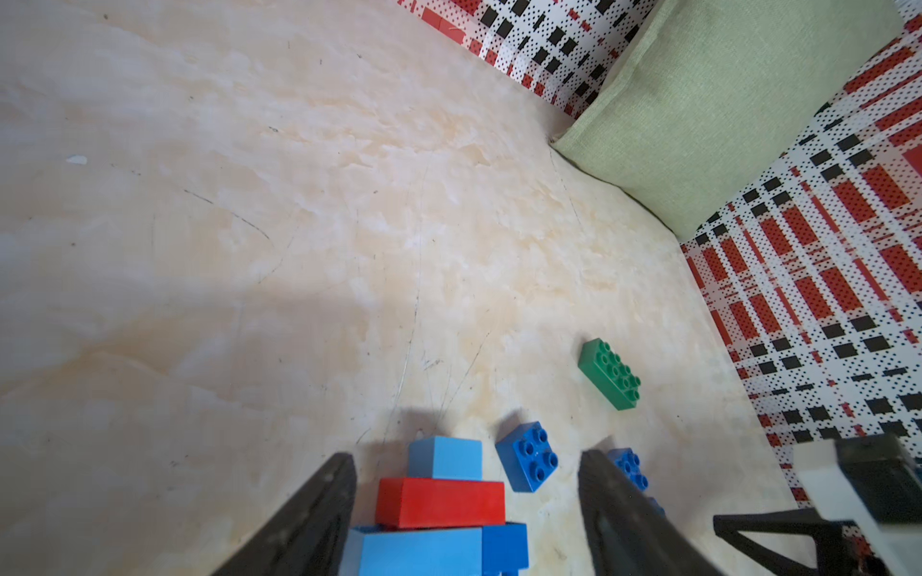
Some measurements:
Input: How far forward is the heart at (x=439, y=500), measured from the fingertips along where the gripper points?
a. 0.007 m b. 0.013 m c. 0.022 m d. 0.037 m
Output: d.
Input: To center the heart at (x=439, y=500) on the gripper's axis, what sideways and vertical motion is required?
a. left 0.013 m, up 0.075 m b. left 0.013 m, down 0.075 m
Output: b.
